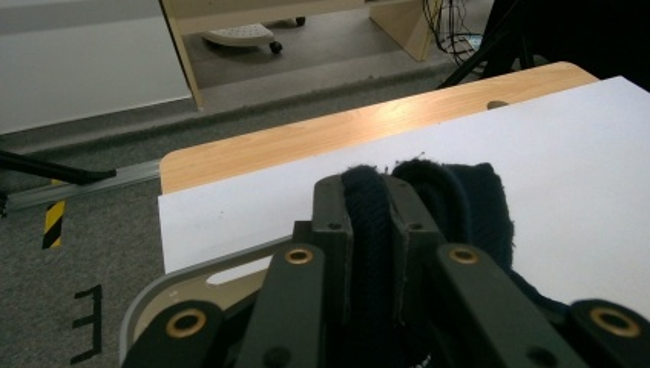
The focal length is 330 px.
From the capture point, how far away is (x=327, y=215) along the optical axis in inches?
3.39

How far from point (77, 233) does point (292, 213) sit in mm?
1007

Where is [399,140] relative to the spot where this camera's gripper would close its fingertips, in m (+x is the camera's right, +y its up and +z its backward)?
(0.096, 0.070, -0.362)

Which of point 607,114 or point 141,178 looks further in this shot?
point 141,178

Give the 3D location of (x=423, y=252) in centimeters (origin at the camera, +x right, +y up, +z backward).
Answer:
(2.3, -1.6, -7.7)

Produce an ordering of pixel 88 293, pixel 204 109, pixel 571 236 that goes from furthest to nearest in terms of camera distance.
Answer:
pixel 204 109 → pixel 88 293 → pixel 571 236

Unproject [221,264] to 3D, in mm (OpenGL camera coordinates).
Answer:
(-79, -61, -254)

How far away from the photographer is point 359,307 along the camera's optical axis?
0.084 metres

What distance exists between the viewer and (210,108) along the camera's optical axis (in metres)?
1.466

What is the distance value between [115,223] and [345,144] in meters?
0.941

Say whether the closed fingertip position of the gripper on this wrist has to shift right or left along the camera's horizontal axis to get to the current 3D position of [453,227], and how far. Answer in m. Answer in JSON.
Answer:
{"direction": "right", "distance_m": 0.031}

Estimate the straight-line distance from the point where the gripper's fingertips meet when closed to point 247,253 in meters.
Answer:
0.167

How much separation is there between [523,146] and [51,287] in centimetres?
121.1

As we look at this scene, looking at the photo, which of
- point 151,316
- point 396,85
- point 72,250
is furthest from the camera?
point 396,85

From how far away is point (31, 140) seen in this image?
1.257 meters

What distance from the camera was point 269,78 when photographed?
1.619 m

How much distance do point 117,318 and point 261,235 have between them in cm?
78.0

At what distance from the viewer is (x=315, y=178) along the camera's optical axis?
0.425 meters

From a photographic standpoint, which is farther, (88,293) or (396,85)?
(396,85)

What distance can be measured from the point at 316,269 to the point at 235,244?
313 millimetres

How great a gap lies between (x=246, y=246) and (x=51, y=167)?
3.566 feet

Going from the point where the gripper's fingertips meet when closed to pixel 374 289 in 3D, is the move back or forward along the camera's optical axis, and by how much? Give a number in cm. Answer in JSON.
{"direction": "back", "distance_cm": 2.9}

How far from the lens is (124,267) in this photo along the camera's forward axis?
0.983m

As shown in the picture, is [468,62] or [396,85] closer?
[468,62]

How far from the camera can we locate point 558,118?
51.9cm

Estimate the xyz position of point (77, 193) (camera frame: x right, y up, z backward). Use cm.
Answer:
(-86.2, -3.4, -114.7)

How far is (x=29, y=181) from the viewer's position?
1.171 meters
